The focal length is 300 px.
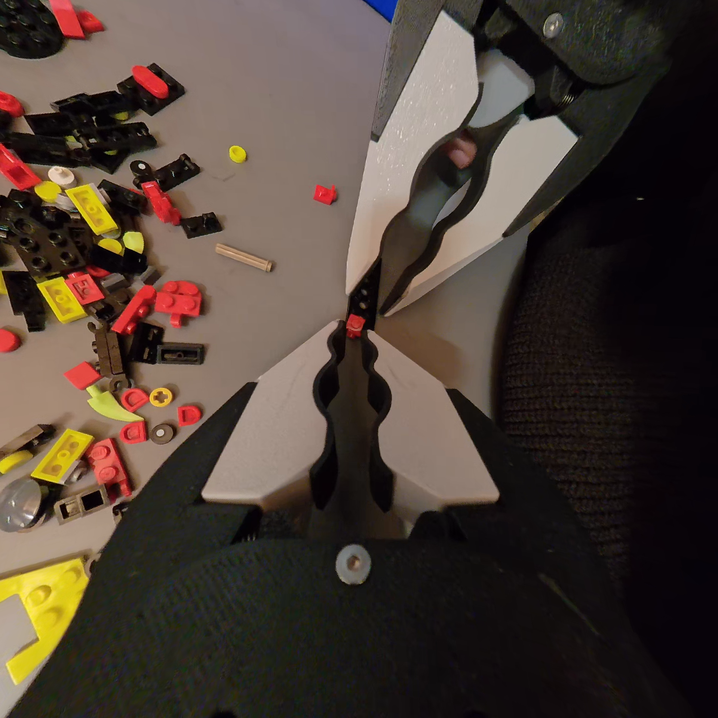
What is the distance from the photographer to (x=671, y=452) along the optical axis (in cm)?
12.3

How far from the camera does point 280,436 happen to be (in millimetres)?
78

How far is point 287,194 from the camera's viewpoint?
163 millimetres

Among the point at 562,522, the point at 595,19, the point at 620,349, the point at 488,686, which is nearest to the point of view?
the point at 488,686

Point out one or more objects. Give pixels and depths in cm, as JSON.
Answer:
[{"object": "lone red clip", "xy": [325, 193], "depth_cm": 16.5}, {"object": "tan axle pin", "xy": [244, 257], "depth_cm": 14.2}, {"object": "black plate", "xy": [364, 298], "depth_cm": 16.4}]

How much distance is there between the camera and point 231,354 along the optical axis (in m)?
0.135

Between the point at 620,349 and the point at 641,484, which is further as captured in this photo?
the point at 620,349

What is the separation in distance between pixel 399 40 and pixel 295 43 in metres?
0.134

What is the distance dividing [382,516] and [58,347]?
15.1 centimetres

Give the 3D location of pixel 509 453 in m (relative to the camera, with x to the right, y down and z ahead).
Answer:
(0.037, 0.023, 0.074)

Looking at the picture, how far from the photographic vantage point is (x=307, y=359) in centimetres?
10.8

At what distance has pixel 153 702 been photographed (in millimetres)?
37

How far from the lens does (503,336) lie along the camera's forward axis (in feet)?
0.668

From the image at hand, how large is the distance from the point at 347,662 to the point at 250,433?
2.04 inches

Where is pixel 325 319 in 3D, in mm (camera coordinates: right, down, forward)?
(-17, -20, 156)

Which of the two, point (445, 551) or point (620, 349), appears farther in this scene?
point (620, 349)

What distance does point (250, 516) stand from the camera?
6.1 cm

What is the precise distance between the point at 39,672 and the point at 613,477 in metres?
0.177
